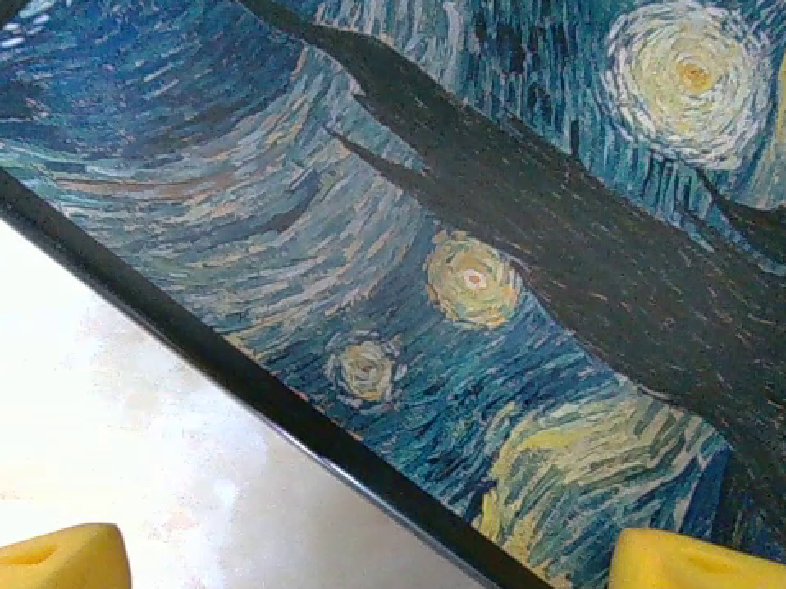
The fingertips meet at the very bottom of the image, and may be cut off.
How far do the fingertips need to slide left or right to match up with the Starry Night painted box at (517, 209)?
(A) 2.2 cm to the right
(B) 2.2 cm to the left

A

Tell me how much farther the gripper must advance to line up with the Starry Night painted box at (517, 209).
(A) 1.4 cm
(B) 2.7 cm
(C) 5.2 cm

B

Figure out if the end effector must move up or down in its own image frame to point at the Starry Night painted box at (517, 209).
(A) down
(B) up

B

